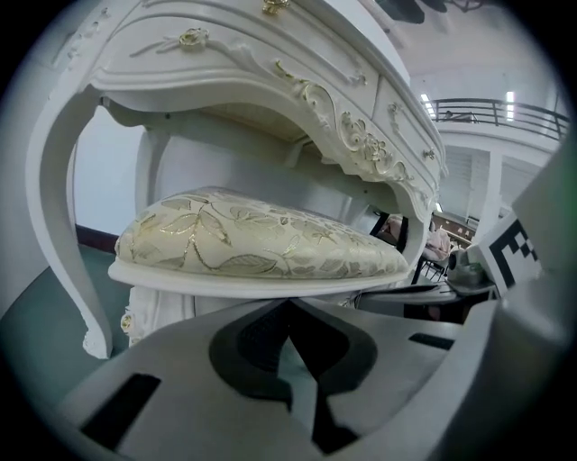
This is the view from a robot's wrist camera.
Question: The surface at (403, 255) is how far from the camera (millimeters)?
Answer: 438 mm

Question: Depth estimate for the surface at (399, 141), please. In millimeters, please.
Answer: 188 mm

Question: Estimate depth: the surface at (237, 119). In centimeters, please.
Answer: 32.8 cm

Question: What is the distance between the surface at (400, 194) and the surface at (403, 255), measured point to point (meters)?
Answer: 0.307 m

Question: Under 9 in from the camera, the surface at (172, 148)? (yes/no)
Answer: no

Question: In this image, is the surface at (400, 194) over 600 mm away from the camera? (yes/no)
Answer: no

